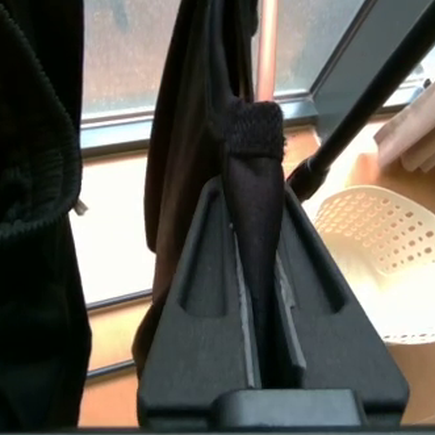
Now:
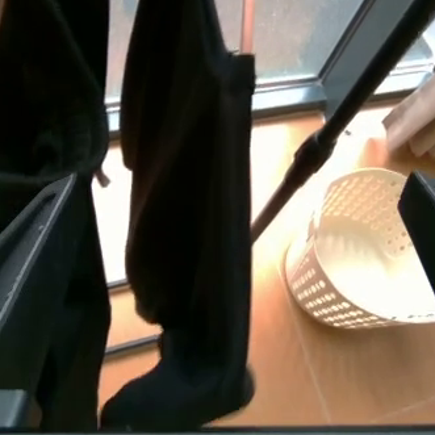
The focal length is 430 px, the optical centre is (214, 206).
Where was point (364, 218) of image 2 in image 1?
[356, 235]
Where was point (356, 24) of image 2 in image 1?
[348, 39]
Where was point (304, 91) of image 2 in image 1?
[295, 106]
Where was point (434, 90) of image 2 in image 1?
[425, 105]
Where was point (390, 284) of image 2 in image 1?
[384, 302]
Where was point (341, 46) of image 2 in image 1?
[332, 61]
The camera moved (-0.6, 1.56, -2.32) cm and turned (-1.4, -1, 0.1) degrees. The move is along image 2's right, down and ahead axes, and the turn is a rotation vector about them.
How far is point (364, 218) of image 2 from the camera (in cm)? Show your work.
Same point in image 1: (356, 235)
Lens distortion: small
With the camera's turn undone = (356, 235) rotated by (1.4, 1, -0.1) degrees = (364, 224)
Shift in y = 224 - 218 = 6 px, too small to triangulate
Depth by eye ≈ 123.6 cm
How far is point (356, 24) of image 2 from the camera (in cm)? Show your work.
Same point in image 1: (348, 39)
Lens distortion: small
With the camera's turn undone = (348, 39) rotated by (1.4, 1, -0.1) degrees = (357, 26)
Shift in y = 26 - 24 = 2 px, too small to triangulate
Depth by eye ≈ 124.3 cm
